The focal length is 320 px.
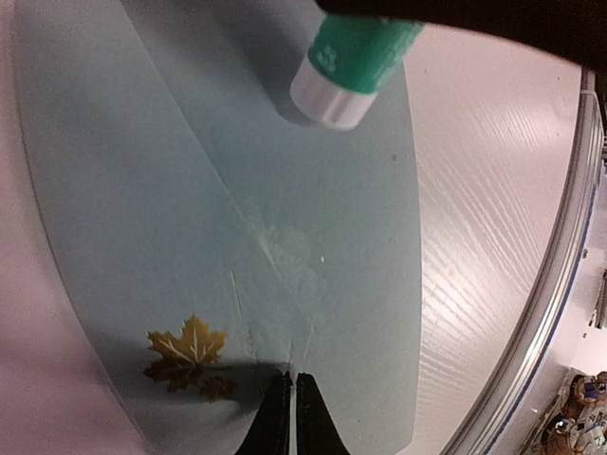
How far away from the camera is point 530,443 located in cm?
37.7

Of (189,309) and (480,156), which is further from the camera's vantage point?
(480,156)

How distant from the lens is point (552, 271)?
22.1 cm

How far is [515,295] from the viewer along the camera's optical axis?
187 mm

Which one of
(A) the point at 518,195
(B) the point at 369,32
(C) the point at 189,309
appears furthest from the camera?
(A) the point at 518,195

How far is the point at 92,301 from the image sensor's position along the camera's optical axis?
65 mm

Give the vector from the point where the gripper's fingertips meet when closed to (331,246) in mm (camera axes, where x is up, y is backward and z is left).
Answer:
(45, -2, -11)

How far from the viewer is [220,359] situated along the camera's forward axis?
0.276 ft

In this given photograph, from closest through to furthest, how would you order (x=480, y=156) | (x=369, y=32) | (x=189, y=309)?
(x=369, y=32) → (x=189, y=309) → (x=480, y=156)

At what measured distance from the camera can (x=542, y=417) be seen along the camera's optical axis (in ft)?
1.31

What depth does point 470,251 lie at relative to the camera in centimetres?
13.9

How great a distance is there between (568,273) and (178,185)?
0.35 metres

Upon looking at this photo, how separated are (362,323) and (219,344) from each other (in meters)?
0.05

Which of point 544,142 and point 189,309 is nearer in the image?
point 189,309

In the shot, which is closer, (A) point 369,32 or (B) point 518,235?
(A) point 369,32

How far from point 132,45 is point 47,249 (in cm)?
5.1

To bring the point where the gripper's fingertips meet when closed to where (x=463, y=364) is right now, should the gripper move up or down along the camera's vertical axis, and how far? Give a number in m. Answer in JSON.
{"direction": "down", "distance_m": 0.033}

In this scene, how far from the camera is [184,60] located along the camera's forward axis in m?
0.07

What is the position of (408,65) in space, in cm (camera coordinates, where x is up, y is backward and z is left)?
(5.5, -10.0, -4.0)

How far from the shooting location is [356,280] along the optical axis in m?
0.10

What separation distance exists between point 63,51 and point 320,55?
0.06 metres

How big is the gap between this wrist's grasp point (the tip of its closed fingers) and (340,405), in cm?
3.3

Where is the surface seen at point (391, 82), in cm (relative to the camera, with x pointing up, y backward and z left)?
(4.6, -9.7, -3.2)

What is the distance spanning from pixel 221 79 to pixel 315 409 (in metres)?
0.08

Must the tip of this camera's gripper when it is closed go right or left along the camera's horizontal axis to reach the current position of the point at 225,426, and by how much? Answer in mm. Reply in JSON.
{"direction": "left", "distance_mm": 22}

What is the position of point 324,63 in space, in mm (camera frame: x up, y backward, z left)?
(35, -65, -7)

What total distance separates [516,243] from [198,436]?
7.81 inches
